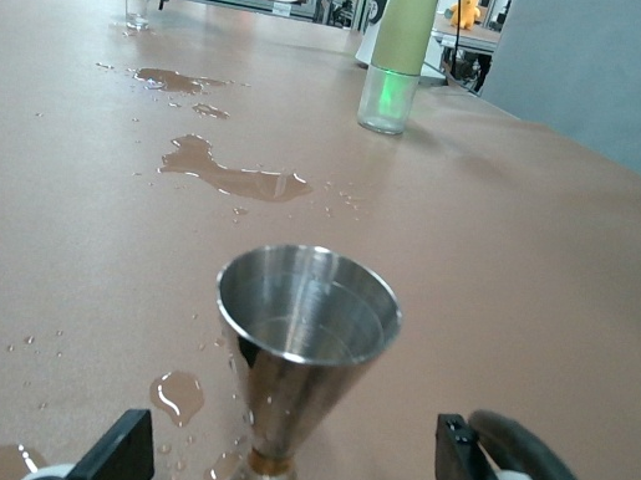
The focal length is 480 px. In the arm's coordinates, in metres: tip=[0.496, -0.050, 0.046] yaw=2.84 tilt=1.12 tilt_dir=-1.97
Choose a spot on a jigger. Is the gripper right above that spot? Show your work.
Jigger: at (303, 374)
Where the gripper would land: (294, 437)
Gap right in the picture ≈ -0.005 m
Gap up in the picture ≈ -0.027 m (measured in the arm's xy plane; from this camera angle, the point appears above the landing spot)
Picture right, in the arm's axes = (cos(yaw), sin(yaw)) = (cos(2.84), sin(2.84)) = (-0.955, 0.297)
Picture up, in the arm's axes = (-sin(yaw), cos(yaw)) = (-0.297, -0.955)
Move = gap right × picture right + gap up × picture up = -0.005 × (-0.955, 0.297) + (-0.027) × (-0.297, -0.955) = (0.013, 0.024) m
Target = tip + move = (0.496, -0.050) + (0.013, 0.024) = (0.509, -0.026) m
Distance to move = √(0.013² + 0.024²) = 0.027 m
Lined up (within 0.02 m)? 0.027 ≥ 0.02, so no
